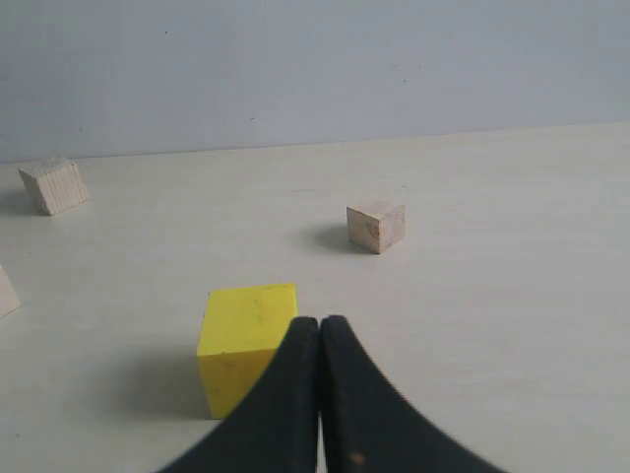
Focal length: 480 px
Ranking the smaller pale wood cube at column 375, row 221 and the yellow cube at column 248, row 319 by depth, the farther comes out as the smaller pale wood cube.
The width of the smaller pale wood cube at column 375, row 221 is 5.5 centimetres.
